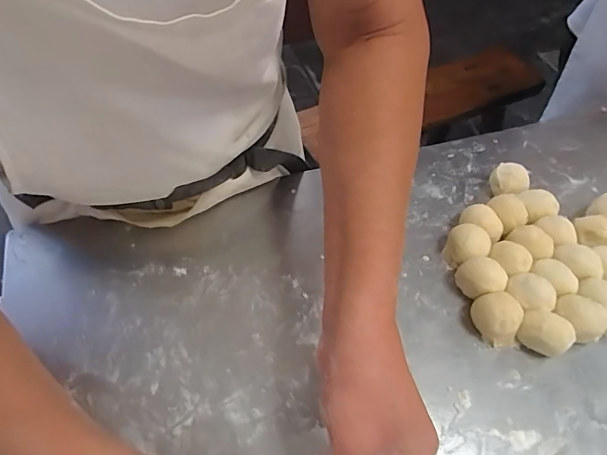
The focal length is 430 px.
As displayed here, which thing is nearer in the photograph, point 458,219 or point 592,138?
point 458,219

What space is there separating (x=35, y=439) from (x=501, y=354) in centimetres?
35.3

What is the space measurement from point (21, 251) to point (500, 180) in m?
0.507

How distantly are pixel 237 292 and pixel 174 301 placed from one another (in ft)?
0.191

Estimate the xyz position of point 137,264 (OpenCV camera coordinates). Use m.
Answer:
(-0.162, 0.037, 0.429)

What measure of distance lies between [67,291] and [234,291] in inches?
6.06

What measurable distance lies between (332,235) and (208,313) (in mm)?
160

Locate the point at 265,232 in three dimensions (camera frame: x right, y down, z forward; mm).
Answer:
(-41, 6, 467)

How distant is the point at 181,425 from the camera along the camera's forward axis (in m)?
0.340

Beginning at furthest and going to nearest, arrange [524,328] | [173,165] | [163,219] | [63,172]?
[163,219] → [524,328] → [173,165] → [63,172]

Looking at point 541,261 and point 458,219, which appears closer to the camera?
point 541,261

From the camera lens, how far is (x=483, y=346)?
385mm

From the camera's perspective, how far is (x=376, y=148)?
0.301 metres

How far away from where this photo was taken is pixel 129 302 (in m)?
0.404

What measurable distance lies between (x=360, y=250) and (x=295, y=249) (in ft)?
0.595

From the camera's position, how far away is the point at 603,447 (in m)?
0.328

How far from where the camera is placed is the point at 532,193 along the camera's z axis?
0.465 m

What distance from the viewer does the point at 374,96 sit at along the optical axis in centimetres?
30.9

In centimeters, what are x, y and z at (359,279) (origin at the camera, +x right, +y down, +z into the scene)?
(3.5, 3.3, 26.8)

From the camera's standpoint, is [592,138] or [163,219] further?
[592,138]

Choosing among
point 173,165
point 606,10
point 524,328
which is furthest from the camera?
point 606,10

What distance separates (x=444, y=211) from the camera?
0.485 m

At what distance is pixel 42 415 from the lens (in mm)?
249
